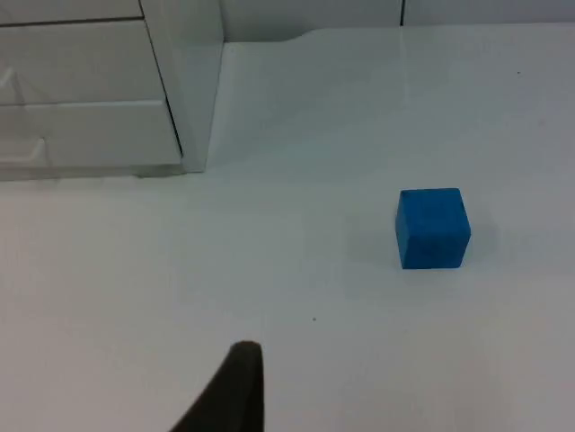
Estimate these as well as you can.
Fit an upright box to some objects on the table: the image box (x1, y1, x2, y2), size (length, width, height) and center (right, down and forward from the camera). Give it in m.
1. blue cube: [395, 188, 471, 269]; [0.052, 0.049, 0.051]; [0.120, 0.014, 0.467] m

